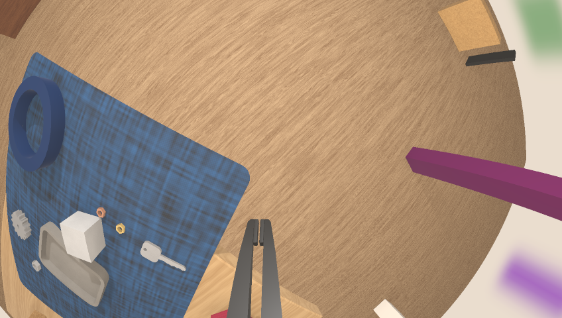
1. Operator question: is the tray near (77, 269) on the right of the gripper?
nope
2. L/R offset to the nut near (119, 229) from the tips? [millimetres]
left by 160
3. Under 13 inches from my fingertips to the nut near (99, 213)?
yep
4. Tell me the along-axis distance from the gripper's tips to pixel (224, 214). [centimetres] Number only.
5.3
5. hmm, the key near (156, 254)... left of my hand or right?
left
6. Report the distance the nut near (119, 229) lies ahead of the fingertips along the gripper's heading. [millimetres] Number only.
21
